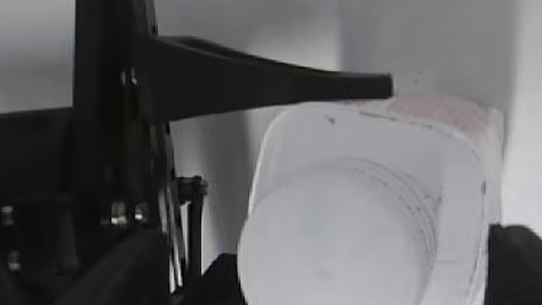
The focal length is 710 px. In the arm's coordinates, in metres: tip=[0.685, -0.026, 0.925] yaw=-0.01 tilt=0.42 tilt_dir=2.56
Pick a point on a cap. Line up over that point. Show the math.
Cap: at (335, 266)
Where the gripper would land: (362, 243)
Error right in the picture: about -0.005 m
Error up in the picture: about -0.006 m
Picture right, in the arm's axes = (cos(yaw), sin(yaw)) = (cos(-0.01), sin(-0.01)) = (1.000, -0.010)
Picture up, in the arm's axes = (-sin(yaw), cos(yaw)) = (0.010, 1.000)
Move = error right * picture right + error up * picture up = -0.005 * (1.000, -0.010) + (-0.006) * (0.010, 1.000) = (-0.005, -0.006) m
Goal = tip + move = (0.685, -0.026) + (-0.005, -0.006) = (0.680, -0.032) m
Distance to move = sqrt((-0.005)^2 + (-0.006)^2) = 0.008 m
Lined up before moving (within 0.02 m)? 0.008 < 0.02, so yes
